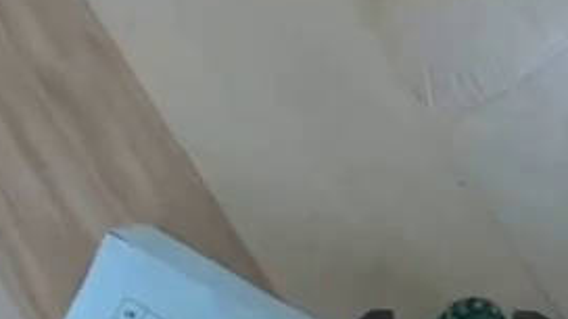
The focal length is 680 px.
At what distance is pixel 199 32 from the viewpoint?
139mm

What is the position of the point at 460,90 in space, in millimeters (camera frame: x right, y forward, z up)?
(34, 127, 13)

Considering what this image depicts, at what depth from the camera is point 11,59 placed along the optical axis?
0.484 feet

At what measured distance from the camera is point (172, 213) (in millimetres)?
138

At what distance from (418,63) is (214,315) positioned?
6.0 cm

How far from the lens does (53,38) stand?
0.146 m

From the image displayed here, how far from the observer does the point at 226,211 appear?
135 millimetres

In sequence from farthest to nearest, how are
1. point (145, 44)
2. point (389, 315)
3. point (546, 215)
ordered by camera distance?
point (145, 44)
point (546, 215)
point (389, 315)

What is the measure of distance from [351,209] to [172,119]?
0.040m

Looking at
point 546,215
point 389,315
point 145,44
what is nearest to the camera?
point 389,315

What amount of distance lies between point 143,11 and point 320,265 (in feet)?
0.201

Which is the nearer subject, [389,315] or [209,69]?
[389,315]

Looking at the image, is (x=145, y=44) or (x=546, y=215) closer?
(x=546, y=215)

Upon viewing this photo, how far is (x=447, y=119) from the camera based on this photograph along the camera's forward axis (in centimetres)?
12.7

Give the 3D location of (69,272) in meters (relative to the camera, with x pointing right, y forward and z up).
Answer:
(-0.042, 0.141, -0.023)

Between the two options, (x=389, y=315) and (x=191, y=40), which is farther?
(x=191, y=40)

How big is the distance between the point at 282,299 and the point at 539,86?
0.064 meters

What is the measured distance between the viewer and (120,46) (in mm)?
143

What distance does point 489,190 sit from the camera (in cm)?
12.4

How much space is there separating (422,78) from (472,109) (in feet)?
0.037

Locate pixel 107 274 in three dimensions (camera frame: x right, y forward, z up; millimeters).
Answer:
(-30, 121, -20)

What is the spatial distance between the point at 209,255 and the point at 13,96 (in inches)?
2.02

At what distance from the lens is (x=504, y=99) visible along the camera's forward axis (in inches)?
4.92
